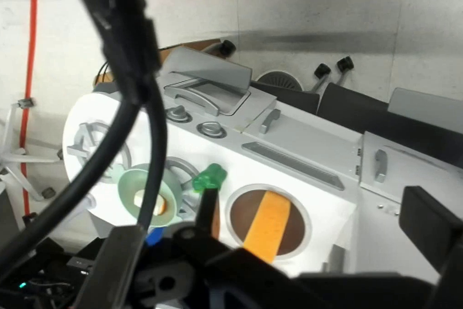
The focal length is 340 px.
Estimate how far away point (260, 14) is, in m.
1.346
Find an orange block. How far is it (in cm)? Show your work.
Position in the image: (264, 236)
Edges: (253, 220), (283, 233)
Size in the image = √((283 − 253)² + (233 − 220)²) = 33 px
True size ≈ 5.5 cm
Distance from the camera = focal length × true size ÷ size in the image = 340 × 5.5 ÷ 33 = 56.7 cm
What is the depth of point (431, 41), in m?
1.211
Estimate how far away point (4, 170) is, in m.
1.857
